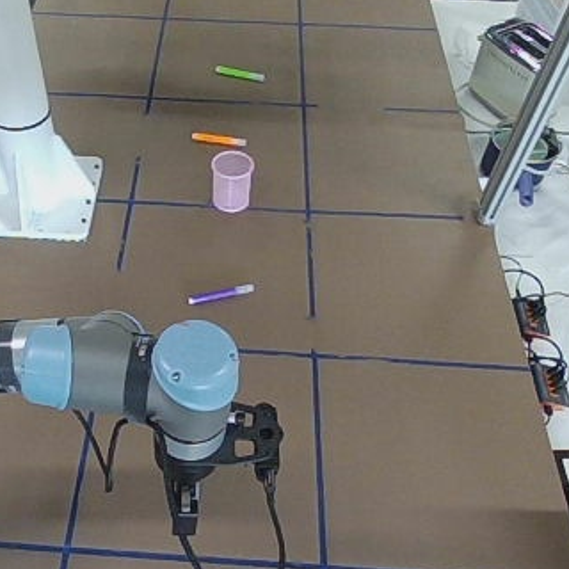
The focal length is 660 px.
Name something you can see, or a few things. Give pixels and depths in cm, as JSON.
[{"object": "silver toaster", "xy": [509, 54], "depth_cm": 177.2}, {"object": "aluminium frame post", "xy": [562, 68], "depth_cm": 113.0}]
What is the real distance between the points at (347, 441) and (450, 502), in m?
0.190
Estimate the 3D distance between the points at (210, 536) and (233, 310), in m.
0.470
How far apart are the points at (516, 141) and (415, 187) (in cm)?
26.7
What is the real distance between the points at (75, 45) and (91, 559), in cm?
149.0
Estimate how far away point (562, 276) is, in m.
1.497
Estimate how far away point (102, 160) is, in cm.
155.4
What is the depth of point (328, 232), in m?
1.437
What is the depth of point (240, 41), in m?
1.875
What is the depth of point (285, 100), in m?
1.709
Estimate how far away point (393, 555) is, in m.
1.019
